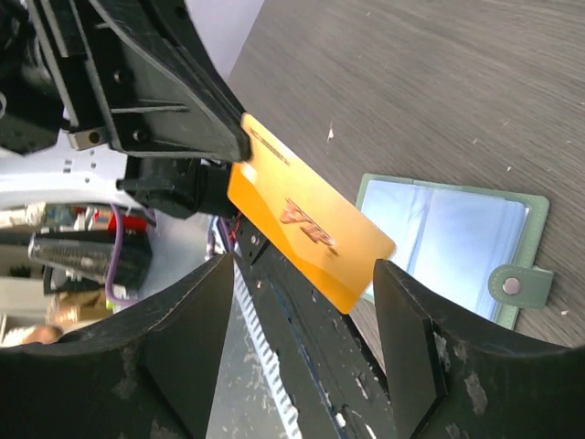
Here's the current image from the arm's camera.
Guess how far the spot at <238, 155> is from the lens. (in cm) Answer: I'd estimate 17.6 cm.
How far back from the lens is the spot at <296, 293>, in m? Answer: The spot at <296, 293> sits about 0.407 m away.
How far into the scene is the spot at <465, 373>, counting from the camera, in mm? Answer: I'd estimate 61 mm.
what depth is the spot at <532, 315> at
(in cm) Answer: 22.6 cm, roughly.
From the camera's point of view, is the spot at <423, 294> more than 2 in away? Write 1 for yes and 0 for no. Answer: 1
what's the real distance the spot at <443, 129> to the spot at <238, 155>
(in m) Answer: That's roughly 0.193 m.
